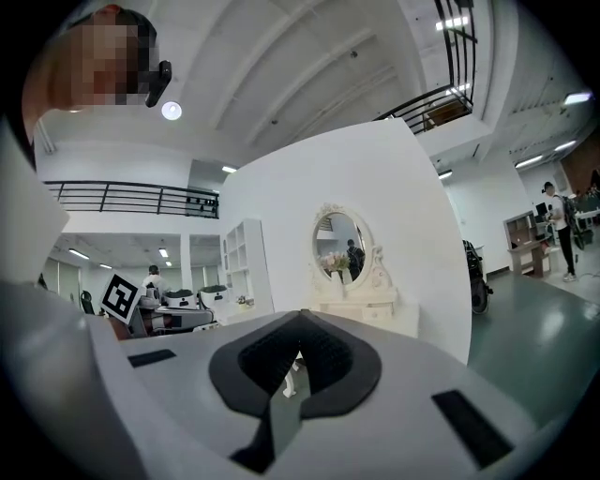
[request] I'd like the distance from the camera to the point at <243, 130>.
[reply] 3.985 m
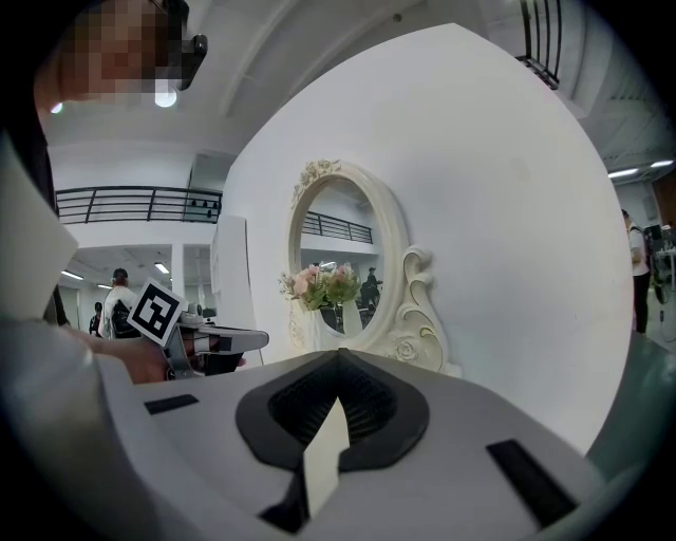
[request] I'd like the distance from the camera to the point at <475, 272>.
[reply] 0.277 m
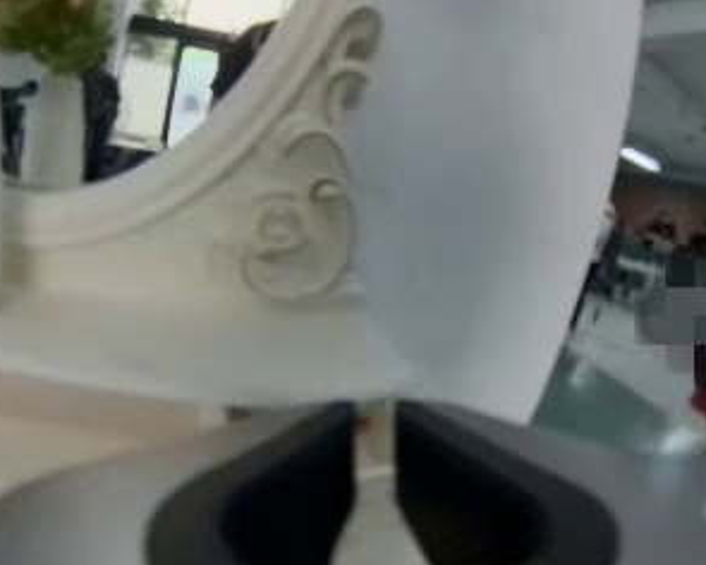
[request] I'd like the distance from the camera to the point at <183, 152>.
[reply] 0.279 m
